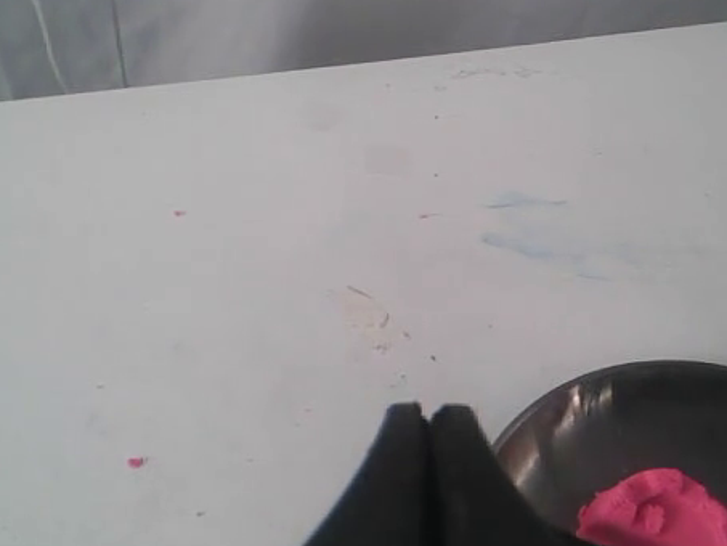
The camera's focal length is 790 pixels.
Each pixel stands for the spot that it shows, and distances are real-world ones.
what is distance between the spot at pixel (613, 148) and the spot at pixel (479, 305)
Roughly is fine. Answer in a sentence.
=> The 3D distance between the spot at pixel (613, 148) and the spot at pixel (479, 305) comes to 181mm.
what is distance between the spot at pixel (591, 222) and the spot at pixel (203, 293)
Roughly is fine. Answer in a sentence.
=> The 3D distance between the spot at pixel (591, 222) and the spot at pixel (203, 293) comes to 236mm.
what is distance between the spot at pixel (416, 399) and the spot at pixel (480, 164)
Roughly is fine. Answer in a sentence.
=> The 3D distance between the spot at pixel (416, 399) and the spot at pixel (480, 164) comes to 188mm.
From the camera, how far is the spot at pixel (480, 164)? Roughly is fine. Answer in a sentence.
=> The range from the camera to the spot at pixel (480, 164) is 508mm.
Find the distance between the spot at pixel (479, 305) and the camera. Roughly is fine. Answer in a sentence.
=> The distance between the lens and the spot at pixel (479, 305) is 429mm.
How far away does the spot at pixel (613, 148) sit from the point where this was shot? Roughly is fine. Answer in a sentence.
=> The depth at the spot at pixel (613, 148) is 531mm.
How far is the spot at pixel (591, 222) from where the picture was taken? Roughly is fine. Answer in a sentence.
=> The spot at pixel (591, 222) is at a depth of 480mm.
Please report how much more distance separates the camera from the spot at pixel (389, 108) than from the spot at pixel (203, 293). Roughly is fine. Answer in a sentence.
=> Measured from the camera, the spot at pixel (389, 108) sits behind the spot at pixel (203, 293) by 119mm.
